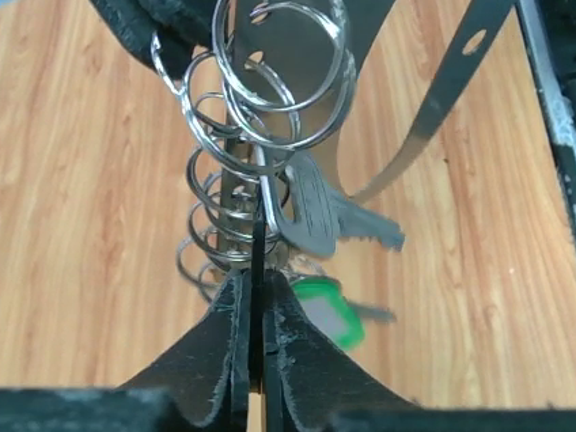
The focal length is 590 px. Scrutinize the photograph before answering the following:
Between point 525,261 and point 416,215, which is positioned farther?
point 416,215

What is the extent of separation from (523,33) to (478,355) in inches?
10.09

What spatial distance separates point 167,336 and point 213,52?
39.1 cm

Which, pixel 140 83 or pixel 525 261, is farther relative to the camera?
pixel 140 83

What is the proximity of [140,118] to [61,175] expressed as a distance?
0.101 meters

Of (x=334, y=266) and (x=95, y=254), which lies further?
(x=95, y=254)

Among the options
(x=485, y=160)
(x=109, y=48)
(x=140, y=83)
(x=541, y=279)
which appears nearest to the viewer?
(x=541, y=279)

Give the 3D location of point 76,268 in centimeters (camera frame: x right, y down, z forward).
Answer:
(-19.3, 4.8, 52.6)

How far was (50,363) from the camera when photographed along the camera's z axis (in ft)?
1.612

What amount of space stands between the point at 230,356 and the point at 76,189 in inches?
20.57

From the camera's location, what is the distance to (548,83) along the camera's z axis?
43.3 cm

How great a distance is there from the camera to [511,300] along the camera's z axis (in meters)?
0.378

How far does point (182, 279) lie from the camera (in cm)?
47.8

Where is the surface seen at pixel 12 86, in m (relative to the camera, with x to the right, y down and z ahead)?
(-0.333, -0.157, 0.692)

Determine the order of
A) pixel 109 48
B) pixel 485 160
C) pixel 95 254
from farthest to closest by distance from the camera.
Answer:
pixel 109 48
pixel 95 254
pixel 485 160

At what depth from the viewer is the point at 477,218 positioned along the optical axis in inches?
16.10

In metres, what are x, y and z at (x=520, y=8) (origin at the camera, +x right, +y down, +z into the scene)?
(0.183, -0.164, 0.470)

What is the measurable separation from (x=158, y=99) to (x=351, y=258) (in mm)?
275

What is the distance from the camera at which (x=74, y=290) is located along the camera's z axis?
0.516 meters

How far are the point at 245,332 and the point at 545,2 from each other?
44.0 cm

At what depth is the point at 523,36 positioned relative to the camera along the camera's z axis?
1.521ft

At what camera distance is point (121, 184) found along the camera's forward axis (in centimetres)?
55.1

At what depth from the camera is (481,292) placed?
0.386 meters
